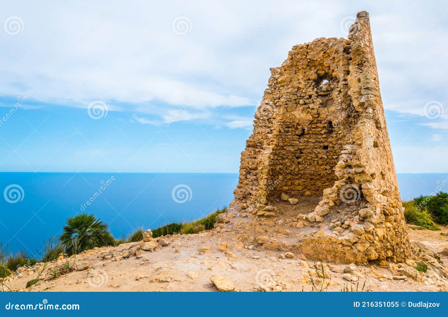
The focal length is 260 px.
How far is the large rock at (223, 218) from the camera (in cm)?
744.1
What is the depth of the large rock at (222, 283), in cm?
361.5
